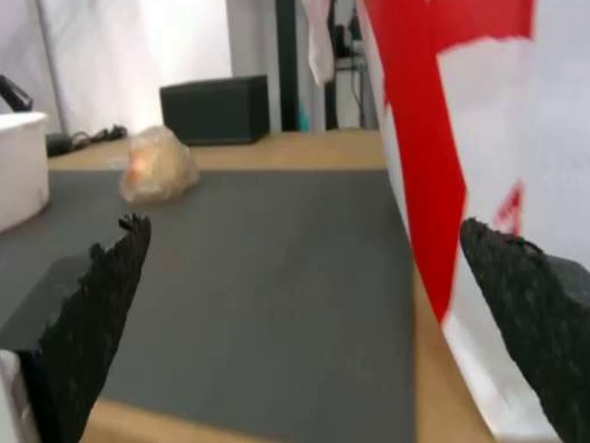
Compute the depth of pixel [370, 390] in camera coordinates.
Around 21.4 centimeters
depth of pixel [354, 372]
Around 22.6 centimeters
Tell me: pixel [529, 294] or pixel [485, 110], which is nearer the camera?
Pixel [529, 294]
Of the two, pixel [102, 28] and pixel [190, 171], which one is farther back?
Pixel [102, 28]
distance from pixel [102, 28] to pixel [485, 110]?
Around 100.3 centimeters
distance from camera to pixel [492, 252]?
Around 10.7 centimeters
